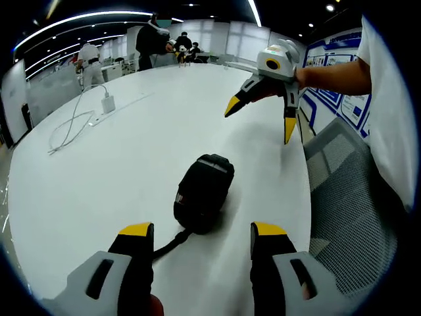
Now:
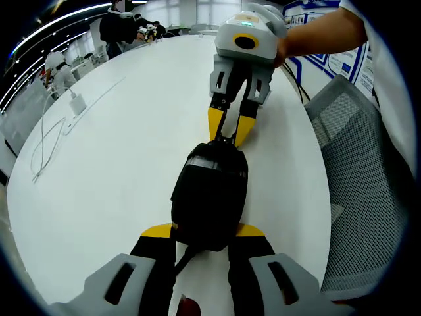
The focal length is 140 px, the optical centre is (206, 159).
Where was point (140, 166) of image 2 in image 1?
[158, 164]
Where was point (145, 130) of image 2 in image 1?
[167, 140]
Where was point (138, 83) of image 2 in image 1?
[166, 101]
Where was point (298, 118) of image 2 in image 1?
[295, 154]
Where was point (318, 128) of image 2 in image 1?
[313, 164]
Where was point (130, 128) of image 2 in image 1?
[155, 135]
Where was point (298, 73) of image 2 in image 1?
[312, 116]
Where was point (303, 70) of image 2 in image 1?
[317, 113]
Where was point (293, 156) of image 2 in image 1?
[282, 182]
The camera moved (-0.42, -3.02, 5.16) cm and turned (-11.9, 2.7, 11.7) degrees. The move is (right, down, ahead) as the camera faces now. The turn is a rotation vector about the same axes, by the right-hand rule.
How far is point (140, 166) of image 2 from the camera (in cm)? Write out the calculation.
In image 1: (158, 164)
Lens distortion: too large to triangulate
Depth ≈ 17.9 cm
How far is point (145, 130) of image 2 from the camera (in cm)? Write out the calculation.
In image 1: (167, 140)
Lens distortion: too large to triangulate
Depth ≈ 21.7 cm
